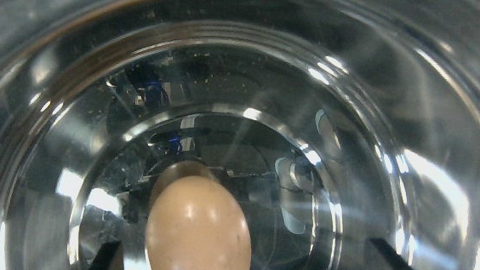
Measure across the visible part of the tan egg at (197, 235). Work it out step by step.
Real size ≈ 4.2 cm
Edges: (145, 235), (250, 235)
Apparent size = 250 − 145 = 105 px
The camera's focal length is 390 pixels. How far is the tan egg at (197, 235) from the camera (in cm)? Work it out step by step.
Depth = focal length × real size / apparent size = 390 × 4.2 / 105 = 15.6 cm
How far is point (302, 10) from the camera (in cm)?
13.9
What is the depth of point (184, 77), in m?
0.180
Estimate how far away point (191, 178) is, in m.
0.163
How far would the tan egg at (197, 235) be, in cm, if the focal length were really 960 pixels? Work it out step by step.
Depth = focal length × real size / apparent size = 960 × 4.2 / 105 = 38.4 cm
